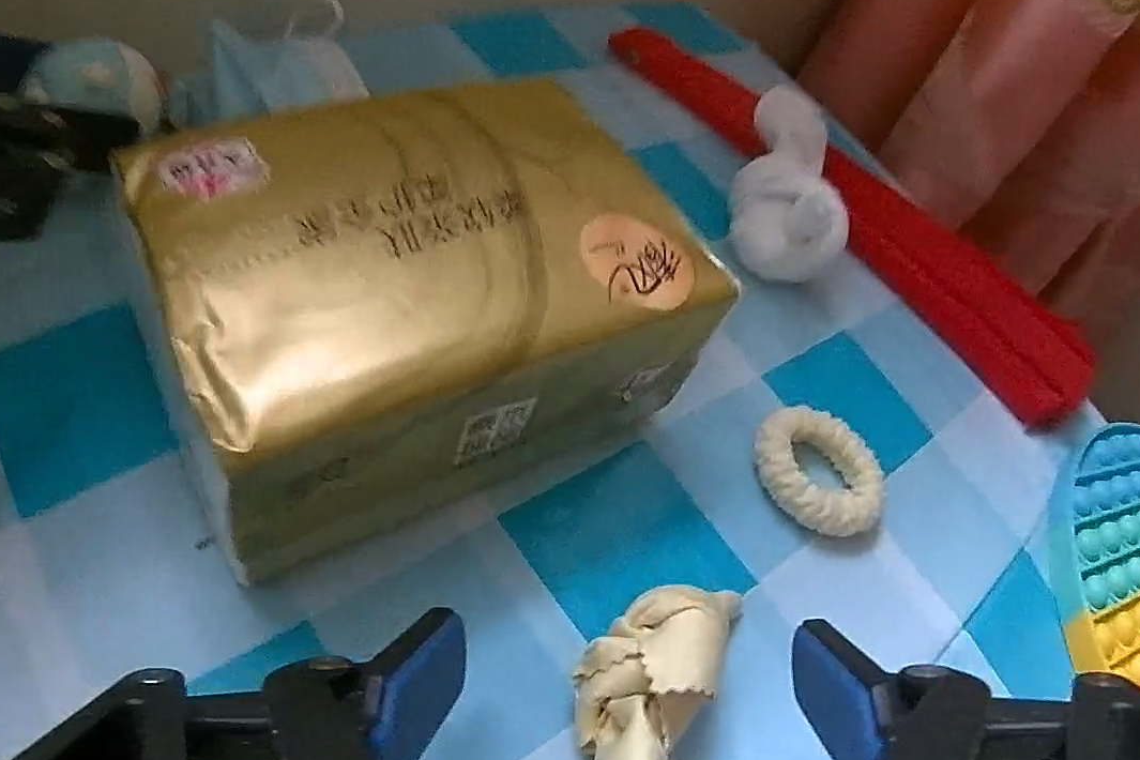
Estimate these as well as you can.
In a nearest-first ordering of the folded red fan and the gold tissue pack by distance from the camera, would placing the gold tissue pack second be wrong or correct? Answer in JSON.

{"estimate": "wrong"}

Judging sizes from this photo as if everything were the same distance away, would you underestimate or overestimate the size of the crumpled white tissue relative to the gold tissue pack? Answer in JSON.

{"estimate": "underestimate"}

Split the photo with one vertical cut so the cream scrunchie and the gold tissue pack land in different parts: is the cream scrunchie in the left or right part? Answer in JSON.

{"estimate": "right"}

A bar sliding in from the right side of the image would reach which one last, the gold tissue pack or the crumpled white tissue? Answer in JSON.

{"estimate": "the gold tissue pack"}

